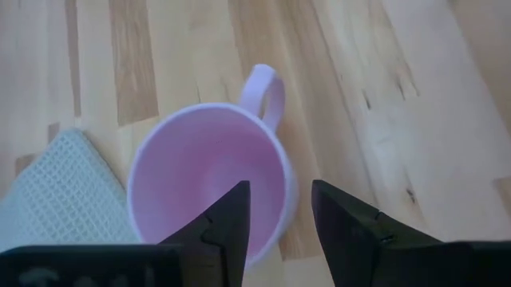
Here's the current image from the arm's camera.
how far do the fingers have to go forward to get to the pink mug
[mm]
48

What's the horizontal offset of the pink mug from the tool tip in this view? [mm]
63 left

